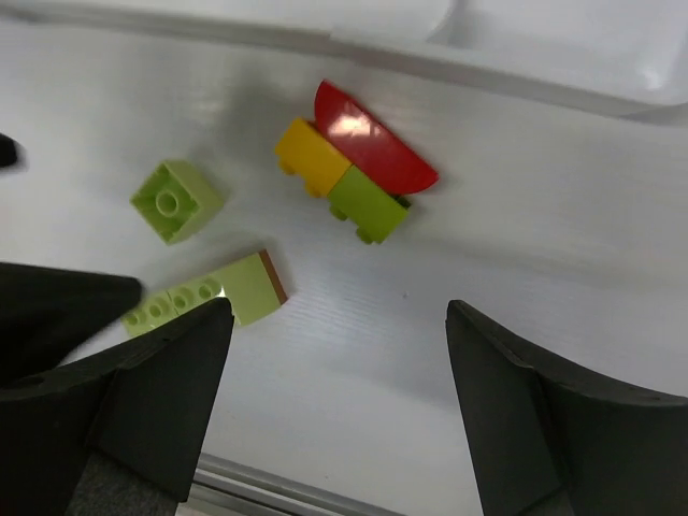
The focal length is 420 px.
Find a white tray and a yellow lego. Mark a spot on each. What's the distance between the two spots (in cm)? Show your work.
White tray: pixel (603, 56), depth ≈ 17.4 cm
Yellow lego: pixel (306, 155), depth ≈ 18.3 cm
Offset in the image plane ≈ 13.1 cm
Depth offset = 18.3 - 17.4 = 0.9 cm
Distance = √(offset in the image plane² + depth offset²) = √(13.1² + 0.9²) = 13.1 cm
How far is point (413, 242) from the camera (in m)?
0.21
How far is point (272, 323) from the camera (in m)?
0.24
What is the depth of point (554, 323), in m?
0.20
